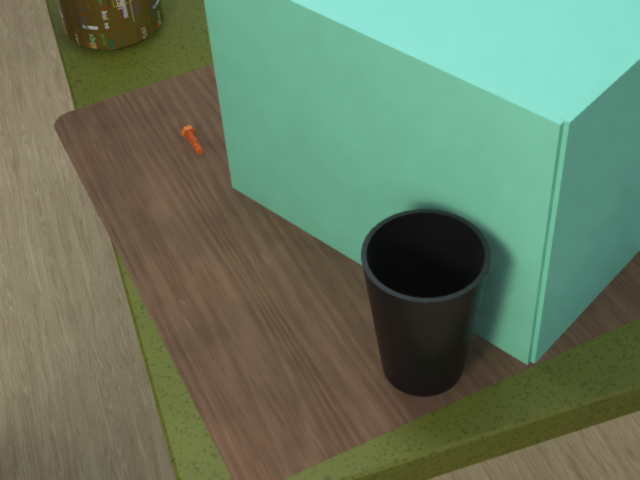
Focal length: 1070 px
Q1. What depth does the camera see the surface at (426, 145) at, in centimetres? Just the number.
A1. 60.7

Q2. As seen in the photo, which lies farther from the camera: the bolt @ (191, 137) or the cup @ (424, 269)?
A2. bolt

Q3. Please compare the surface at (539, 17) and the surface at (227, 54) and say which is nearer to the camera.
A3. surface at (539, 17)

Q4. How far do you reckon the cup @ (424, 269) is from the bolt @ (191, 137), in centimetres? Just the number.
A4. 25.8

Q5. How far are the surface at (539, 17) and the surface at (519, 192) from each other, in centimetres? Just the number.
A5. 10.0

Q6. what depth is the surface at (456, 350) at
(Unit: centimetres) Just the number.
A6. 61.9

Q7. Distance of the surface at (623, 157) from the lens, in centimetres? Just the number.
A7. 61.2

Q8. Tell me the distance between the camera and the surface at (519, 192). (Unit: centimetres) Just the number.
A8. 57.6

